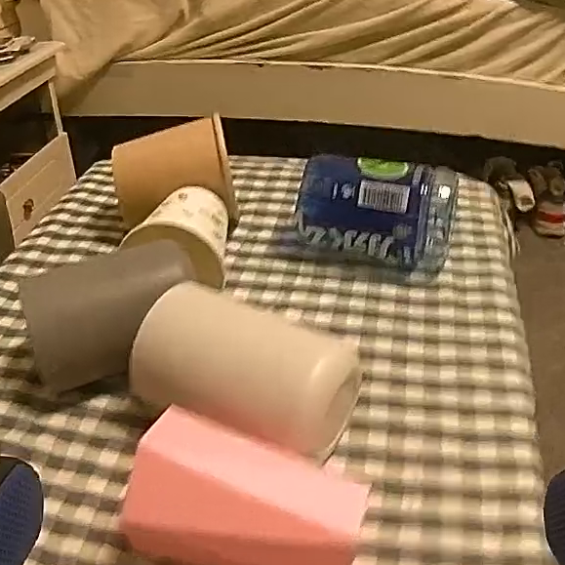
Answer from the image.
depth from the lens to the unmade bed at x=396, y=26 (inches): 46.2
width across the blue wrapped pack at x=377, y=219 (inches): 2.7
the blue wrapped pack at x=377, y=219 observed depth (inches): 16.3
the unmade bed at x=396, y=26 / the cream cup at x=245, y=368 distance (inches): 43.2
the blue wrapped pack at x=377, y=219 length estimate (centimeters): 11.1
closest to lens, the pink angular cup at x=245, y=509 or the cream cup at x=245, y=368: pink angular cup
